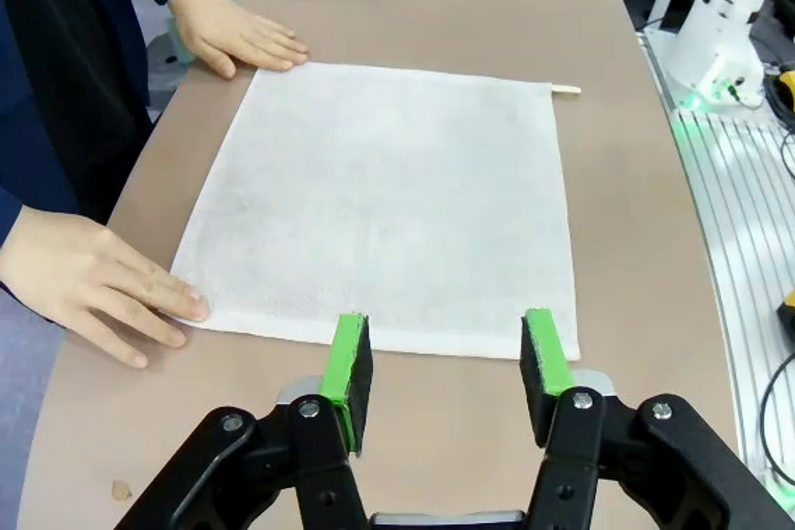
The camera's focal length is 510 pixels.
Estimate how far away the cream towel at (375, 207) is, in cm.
49.5
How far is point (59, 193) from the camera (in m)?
0.43
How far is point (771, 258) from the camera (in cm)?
63.9
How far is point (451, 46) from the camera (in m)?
0.62
